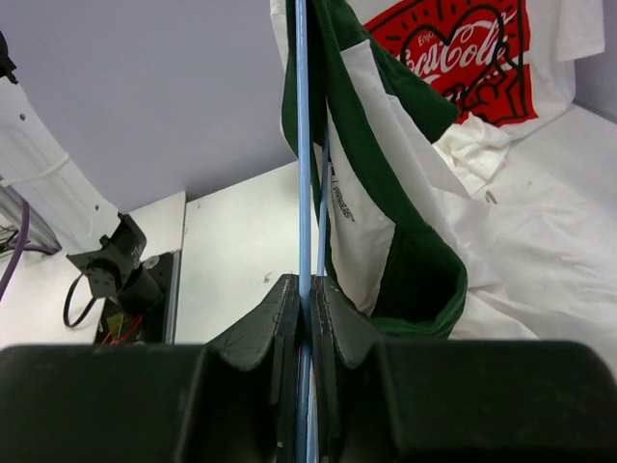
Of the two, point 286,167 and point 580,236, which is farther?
point 286,167

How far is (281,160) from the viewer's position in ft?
2.586

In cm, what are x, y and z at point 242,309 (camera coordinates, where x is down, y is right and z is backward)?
(10.6, -8.4, -51.2)

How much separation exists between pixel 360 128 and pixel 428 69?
50.5 centimetres

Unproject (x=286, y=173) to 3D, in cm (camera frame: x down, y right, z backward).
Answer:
(-11.0, -3.5, -73.6)

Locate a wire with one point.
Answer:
(302,145)

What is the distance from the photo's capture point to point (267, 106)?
2.373 ft

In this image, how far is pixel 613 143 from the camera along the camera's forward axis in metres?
0.529

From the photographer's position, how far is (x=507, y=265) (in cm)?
43.7

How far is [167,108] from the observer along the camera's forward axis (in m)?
0.684

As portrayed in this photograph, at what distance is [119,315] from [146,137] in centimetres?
33.4

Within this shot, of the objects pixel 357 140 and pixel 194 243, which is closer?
pixel 357 140

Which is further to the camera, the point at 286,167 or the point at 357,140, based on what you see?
the point at 286,167

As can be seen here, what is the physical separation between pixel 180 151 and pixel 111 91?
15.7 cm

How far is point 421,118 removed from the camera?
8.84 inches

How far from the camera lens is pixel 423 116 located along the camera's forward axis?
0.225 m

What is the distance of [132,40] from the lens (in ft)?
1.965

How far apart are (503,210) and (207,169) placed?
0.545 meters
